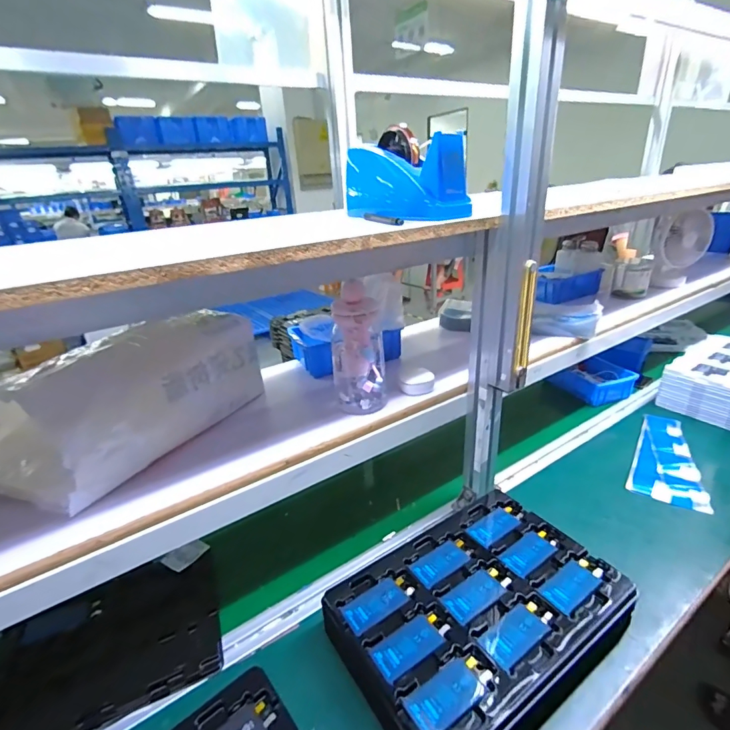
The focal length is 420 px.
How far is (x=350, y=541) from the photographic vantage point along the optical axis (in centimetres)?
69.5

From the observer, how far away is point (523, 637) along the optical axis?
479mm

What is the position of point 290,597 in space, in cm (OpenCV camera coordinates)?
(-10.8, 33.9, 61.2)

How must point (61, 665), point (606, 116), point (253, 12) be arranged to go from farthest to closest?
point (606, 116) → point (253, 12) → point (61, 665)

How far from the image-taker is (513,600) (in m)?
0.521

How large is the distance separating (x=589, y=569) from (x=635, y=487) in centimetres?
29.0

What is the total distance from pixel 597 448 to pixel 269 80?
3.094ft

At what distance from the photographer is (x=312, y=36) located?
0.728 m

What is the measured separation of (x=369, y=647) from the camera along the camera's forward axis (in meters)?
0.477

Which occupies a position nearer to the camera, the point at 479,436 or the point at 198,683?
the point at 198,683

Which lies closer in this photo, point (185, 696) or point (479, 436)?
point (185, 696)

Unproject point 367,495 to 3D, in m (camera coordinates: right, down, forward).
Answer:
(0.006, 0.334, 1.077)

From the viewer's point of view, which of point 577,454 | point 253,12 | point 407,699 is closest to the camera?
point 407,699

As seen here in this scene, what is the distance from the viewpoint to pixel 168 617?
1.982 feet

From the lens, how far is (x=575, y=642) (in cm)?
47.1

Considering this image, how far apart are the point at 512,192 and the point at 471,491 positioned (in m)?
0.485

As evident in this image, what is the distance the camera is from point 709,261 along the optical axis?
4.422 feet

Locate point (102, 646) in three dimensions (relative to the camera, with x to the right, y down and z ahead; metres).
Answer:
(-0.348, 0.372, 0.555)

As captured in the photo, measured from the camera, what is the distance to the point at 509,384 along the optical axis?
0.613 meters

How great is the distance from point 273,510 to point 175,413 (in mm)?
283

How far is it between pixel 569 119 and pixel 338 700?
1687mm

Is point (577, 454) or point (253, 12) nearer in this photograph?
point (253, 12)

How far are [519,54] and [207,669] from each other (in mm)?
807
